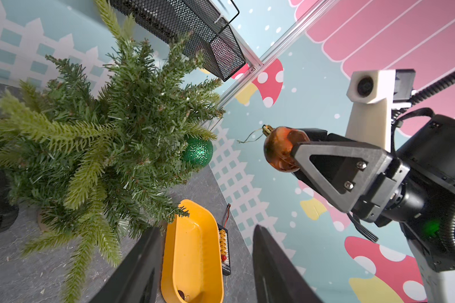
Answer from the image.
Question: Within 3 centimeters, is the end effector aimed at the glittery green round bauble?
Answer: no

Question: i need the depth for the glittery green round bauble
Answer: 27.0 centimeters

